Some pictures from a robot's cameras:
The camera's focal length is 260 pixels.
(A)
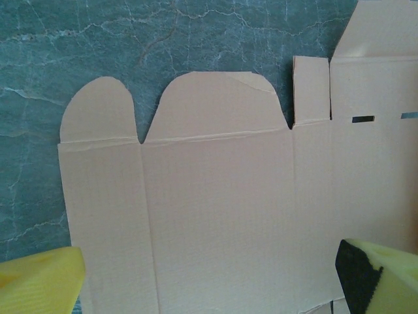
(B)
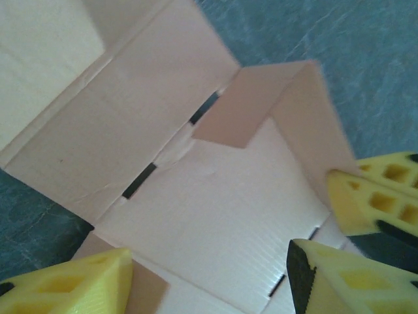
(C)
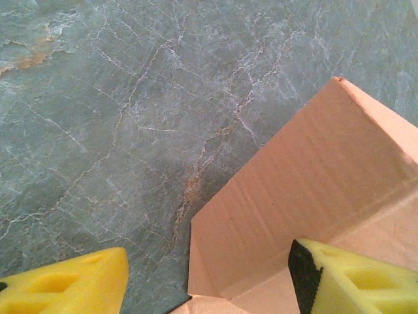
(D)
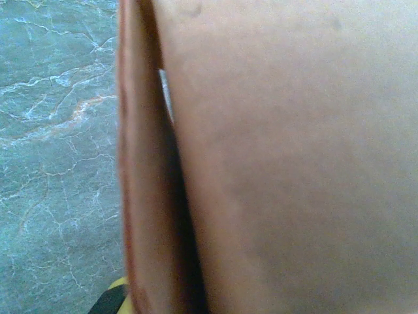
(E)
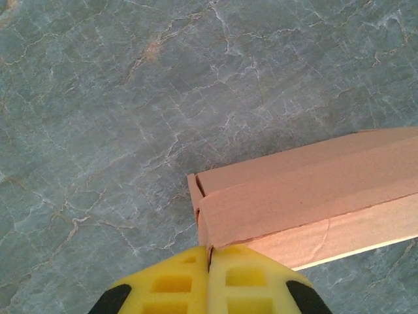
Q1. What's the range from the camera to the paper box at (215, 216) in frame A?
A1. 6.5 inches.

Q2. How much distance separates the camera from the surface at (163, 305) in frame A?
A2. 6.0 inches.

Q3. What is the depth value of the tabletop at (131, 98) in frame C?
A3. 5.4 inches.

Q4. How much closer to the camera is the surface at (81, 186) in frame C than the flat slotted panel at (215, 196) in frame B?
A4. 1.1 inches.

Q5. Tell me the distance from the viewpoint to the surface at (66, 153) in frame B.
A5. 4.1 inches.

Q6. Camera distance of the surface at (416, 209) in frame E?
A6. 4.0 inches.

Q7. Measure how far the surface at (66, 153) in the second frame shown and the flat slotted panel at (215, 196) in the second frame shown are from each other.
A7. 3.1 inches.

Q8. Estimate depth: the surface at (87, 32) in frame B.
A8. 3.8 inches.

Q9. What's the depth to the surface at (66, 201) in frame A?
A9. 5.1 inches.

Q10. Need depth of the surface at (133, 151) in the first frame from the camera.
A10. 5.6 inches.

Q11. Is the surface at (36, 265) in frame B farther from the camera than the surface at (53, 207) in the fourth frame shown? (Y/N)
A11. N.

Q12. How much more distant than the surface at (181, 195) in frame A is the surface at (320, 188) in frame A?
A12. 1.7 inches.

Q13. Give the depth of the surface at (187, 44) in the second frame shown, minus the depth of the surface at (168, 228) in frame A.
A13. -1.5 inches.

